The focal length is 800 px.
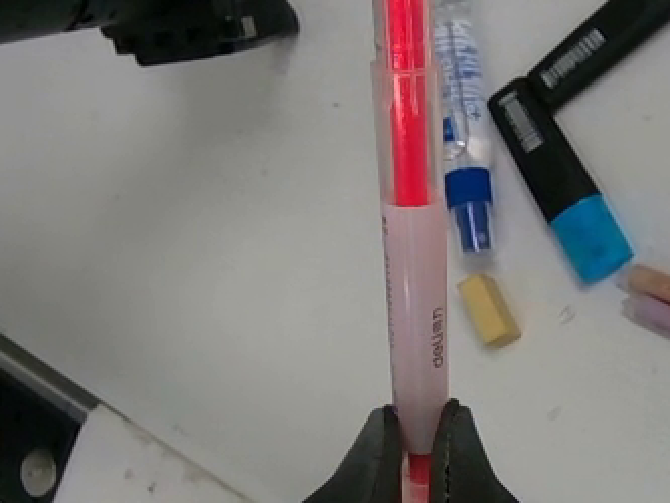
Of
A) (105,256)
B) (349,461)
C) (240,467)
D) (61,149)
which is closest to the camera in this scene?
(349,461)

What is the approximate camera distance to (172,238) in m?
0.492

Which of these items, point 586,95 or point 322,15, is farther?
point 322,15

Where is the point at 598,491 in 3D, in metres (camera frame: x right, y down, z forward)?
(0.115, 0.105, 0.329)

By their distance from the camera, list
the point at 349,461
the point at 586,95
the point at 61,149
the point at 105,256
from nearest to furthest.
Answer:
the point at 349,461, the point at 586,95, the point at 105,256, the point at 61,149

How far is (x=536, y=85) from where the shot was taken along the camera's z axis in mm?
370

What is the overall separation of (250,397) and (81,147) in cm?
21.5

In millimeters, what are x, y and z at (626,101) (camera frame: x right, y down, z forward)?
(134, -69, 357)

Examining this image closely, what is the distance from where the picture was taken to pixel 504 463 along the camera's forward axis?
35.5 centimetres

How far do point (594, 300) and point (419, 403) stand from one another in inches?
9.47

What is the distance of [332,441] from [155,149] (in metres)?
0.218

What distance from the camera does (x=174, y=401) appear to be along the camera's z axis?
18.48 inches

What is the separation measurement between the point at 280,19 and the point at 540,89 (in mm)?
155

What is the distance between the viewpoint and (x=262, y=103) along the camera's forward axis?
47.4cm

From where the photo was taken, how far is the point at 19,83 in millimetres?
594

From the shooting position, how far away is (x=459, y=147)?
0.376m

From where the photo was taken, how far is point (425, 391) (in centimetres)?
12.8

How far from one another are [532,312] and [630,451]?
7.7 cm

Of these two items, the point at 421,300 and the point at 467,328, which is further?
the point at 467,328

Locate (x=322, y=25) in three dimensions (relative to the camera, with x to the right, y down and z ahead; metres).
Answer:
(-0.005, -0.125, 0.460)

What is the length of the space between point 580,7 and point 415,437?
31.0 centimetres

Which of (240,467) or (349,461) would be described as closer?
(349,461)

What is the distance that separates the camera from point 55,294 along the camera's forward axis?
53.8 centimetres
